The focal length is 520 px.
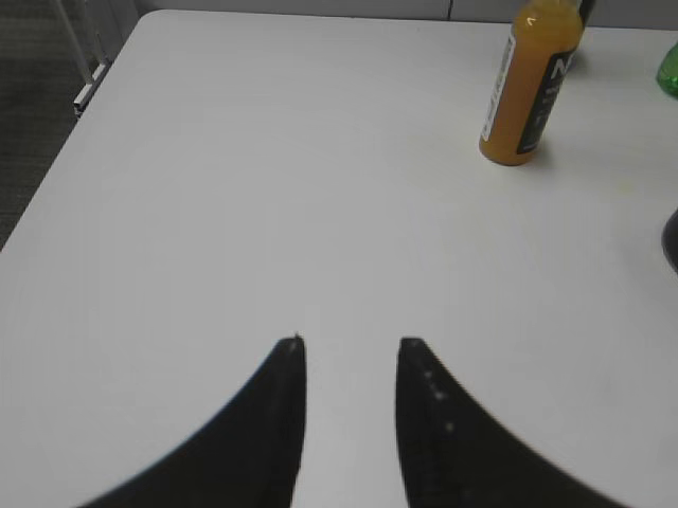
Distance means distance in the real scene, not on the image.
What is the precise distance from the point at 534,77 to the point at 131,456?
0.412 metres

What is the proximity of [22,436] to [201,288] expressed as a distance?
153 mm

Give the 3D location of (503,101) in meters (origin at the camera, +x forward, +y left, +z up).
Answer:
(0.462, -0.143, 0.122)

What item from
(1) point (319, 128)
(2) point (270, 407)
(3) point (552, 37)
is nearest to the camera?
(2) point (270, 407)

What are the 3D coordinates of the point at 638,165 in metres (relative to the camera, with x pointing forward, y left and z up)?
(0.498, -0.281, 0.070)

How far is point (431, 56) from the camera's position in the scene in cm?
63.0

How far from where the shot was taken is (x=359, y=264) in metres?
0.432

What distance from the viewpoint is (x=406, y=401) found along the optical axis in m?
0.104

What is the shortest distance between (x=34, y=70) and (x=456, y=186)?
1.875 meters

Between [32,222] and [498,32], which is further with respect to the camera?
[498,32]

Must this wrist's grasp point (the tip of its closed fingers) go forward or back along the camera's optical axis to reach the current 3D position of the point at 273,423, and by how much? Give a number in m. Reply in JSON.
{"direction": "back", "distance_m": 0.038}

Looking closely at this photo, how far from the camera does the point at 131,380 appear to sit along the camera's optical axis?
37.1cm

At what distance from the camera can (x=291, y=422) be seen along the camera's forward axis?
0.320 feet

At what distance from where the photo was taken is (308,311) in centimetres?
40.4

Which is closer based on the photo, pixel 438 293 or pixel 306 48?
pixel 438 293

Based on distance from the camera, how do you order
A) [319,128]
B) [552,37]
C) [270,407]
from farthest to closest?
[319,128] → [552,37] → [270,407]

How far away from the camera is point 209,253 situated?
444mm

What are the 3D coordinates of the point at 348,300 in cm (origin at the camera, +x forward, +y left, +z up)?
(41.0, -0.4, -4.8)

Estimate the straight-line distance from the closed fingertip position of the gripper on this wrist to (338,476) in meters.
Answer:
0.237

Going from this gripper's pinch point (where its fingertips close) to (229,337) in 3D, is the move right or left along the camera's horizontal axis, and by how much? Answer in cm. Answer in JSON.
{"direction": "left", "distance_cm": 8.7}

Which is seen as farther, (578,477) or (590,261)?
(590,261)

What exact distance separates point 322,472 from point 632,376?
0.730 ft

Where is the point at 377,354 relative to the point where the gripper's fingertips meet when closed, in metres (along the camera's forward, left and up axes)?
(0.259, -0.024, -0.051)

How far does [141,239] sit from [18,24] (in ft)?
6.915

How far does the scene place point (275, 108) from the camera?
0.574 m

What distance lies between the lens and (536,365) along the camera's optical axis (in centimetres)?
37.0

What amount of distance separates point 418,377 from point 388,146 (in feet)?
1.466
